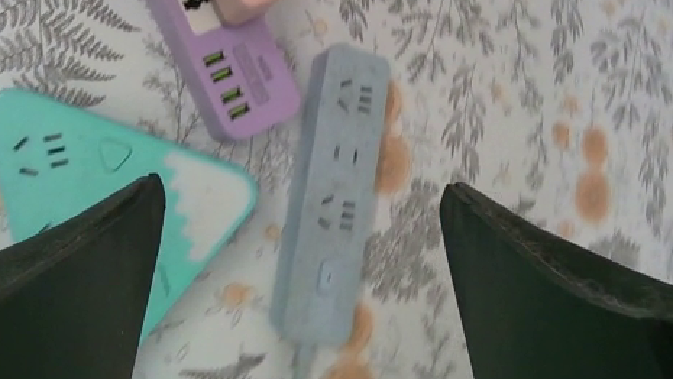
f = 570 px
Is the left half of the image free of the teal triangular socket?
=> no
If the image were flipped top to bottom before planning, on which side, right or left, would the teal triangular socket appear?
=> left
